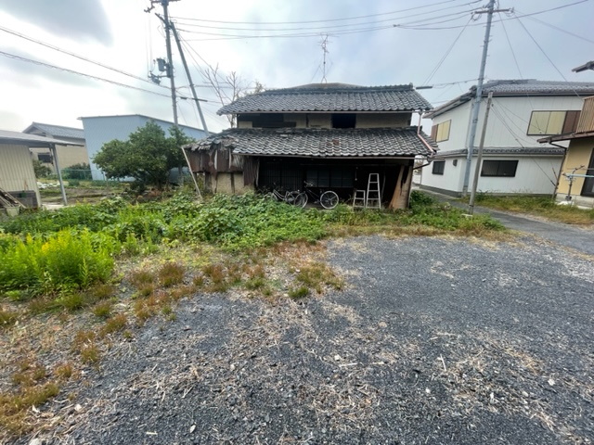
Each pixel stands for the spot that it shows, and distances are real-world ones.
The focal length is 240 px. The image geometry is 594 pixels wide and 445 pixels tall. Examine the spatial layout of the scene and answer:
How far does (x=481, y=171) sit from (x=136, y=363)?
52.6 ft

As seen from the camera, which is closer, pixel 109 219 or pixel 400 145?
pixel 109 219

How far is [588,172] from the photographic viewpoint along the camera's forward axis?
932cm

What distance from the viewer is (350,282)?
370cm

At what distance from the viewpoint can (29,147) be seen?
988cm

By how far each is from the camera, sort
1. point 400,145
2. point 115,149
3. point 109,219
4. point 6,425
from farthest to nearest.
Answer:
point 115,149 → point 400,145 → point 109,219 → point 6,425

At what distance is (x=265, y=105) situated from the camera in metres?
10.9

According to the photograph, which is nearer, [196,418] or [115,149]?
[196,418]

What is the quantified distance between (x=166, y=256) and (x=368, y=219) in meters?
5.48

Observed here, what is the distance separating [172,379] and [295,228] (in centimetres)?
442

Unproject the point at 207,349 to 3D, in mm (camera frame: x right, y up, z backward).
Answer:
(-880, -1245, -2348)

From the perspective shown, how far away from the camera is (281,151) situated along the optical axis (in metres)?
8.52

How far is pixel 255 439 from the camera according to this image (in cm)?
156

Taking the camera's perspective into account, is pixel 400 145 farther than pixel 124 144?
No

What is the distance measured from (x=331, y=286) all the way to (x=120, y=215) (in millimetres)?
5792

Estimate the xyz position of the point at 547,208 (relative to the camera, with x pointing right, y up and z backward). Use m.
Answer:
(10.14, 0.58, -9.69)

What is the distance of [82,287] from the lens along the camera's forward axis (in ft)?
10.7

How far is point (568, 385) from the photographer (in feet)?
6.50

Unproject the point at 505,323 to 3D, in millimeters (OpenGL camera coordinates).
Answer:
(2425, -1172, -2781)

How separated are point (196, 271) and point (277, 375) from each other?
8.21ft

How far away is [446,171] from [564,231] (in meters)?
8.62

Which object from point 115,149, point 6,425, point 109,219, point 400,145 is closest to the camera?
point 6,425

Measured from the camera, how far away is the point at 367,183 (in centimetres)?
923
